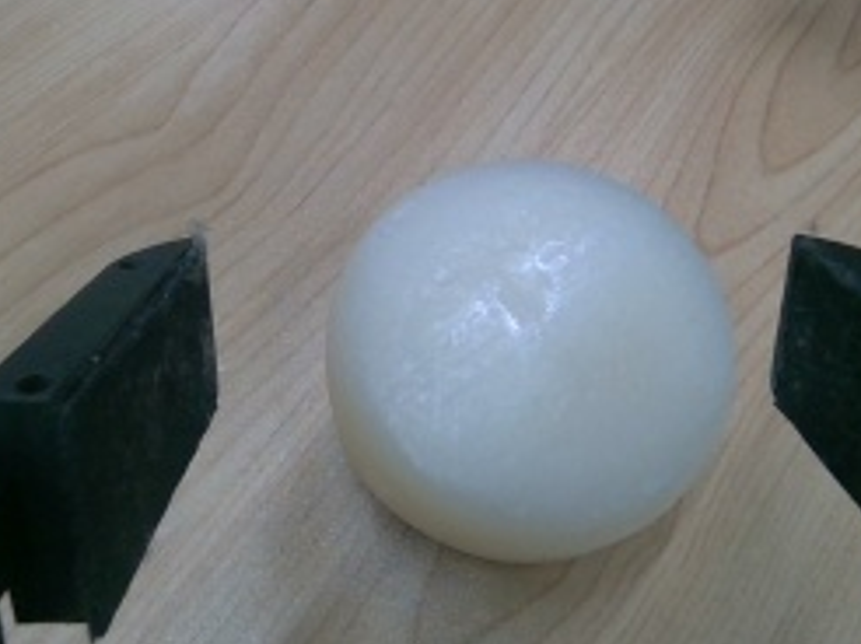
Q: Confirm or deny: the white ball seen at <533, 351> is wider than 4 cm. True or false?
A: True.
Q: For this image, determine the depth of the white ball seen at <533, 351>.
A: Around 11.4 cm.
